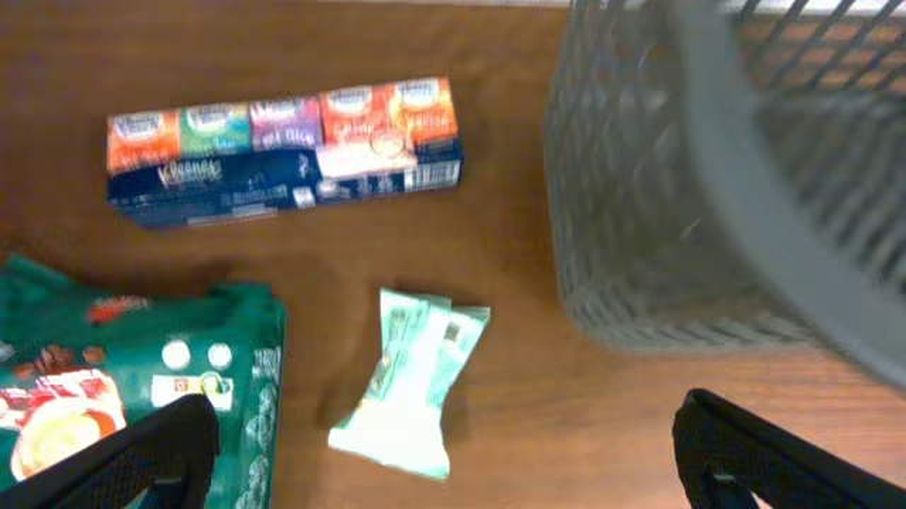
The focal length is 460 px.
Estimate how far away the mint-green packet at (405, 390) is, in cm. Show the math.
Physical size ≈ 12.1 cm
Edges: (386, 464), (430, 296)
Size in pixels = √((430 − 386)² + (464 − 296)²) = 174 px
Distance from the camera = focal length × physical size / size in pixels = 460 × 12.1 / 174 = 32.0 cm
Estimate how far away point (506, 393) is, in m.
0.355
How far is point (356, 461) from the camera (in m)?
0.334
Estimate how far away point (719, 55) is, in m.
0.117
